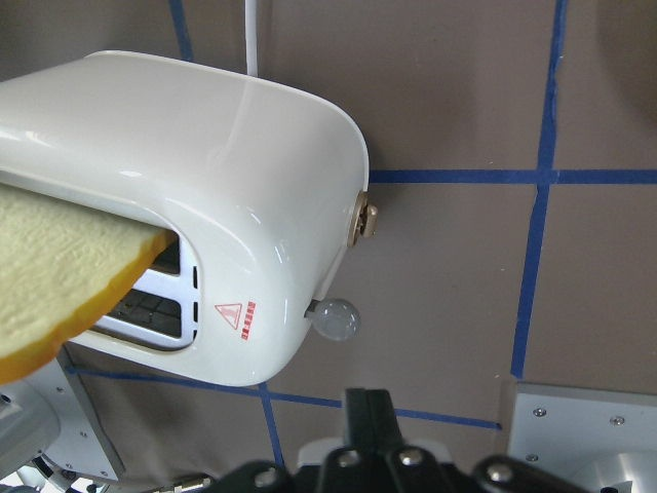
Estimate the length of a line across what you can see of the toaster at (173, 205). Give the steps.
Physical size: about 18.5 cm
Edges: (138, 361), (206, 67)
Apparent size = sqrt((206 - 138)^2 + (361 - 67)^2) = 302 px
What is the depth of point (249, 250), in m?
0.205
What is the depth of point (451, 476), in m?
0.113
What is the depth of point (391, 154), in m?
0.334
